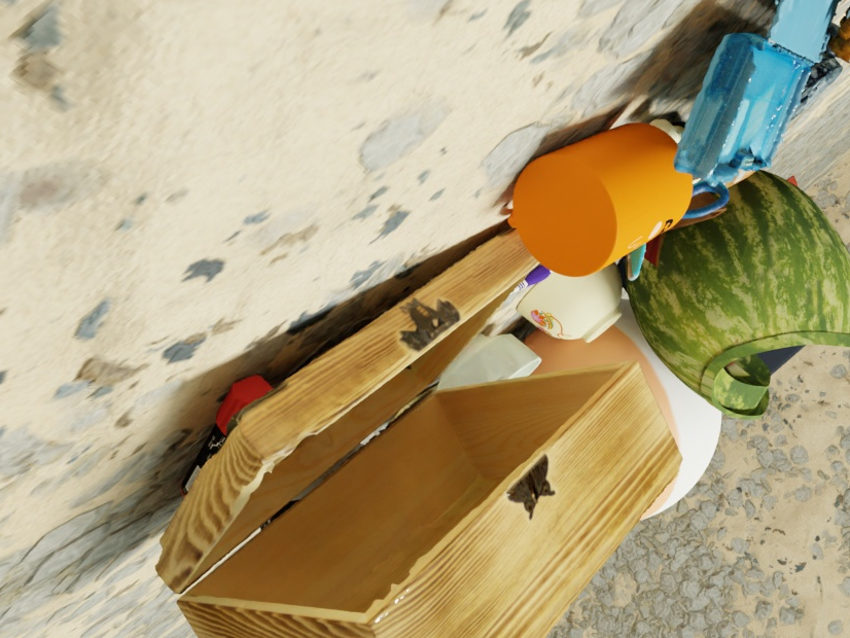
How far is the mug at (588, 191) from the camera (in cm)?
61.6
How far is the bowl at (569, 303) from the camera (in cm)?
99.1
